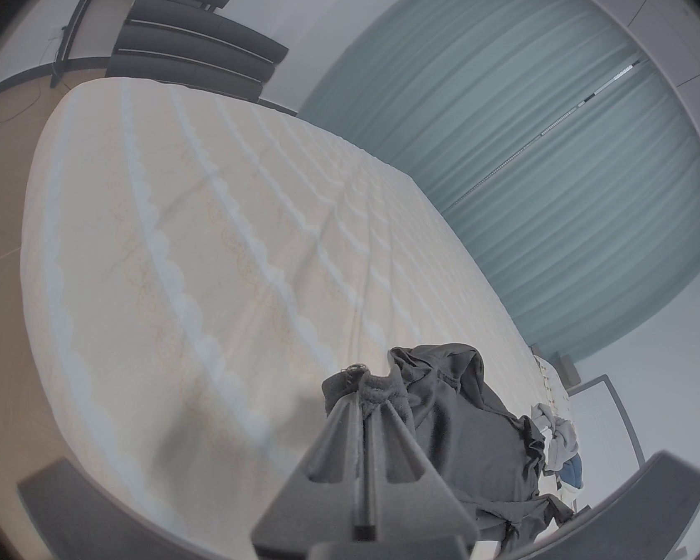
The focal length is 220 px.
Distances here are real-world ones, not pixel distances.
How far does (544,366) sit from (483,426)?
1.37 m

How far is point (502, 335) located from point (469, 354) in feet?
2.00

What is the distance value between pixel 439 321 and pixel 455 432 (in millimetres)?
186

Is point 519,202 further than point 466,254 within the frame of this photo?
Yes

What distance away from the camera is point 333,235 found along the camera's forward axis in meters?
0.27

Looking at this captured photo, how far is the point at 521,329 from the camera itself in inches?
54.51

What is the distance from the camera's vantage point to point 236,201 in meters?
0.19

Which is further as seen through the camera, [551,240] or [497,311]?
[551,240]

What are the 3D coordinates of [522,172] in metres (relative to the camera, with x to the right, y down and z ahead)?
(1.138, -0.730, 1.092)

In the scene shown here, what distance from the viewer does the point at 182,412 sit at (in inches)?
3.36

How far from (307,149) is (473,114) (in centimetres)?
147.4

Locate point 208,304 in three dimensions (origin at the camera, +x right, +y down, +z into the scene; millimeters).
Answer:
(-94, 16, 128)

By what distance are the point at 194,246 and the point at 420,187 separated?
1618mm

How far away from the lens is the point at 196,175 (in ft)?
0.57

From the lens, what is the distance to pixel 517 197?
1.16m

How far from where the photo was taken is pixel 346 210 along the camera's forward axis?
336 millimetres

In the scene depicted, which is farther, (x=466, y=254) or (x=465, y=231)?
(x=465, y=231)

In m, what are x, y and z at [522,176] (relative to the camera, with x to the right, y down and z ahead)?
(1.137, -0.706, 1.102)

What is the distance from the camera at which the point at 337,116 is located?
1616mm

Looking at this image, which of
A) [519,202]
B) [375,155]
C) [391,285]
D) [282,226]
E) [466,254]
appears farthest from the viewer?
[375,155]

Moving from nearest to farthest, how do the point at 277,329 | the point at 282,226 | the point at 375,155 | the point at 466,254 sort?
the point at 277,329, the point at 282,226, the point at 466,254, the point at 375,155

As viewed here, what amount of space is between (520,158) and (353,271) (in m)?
1.60

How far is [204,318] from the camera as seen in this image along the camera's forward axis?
122 millimetres
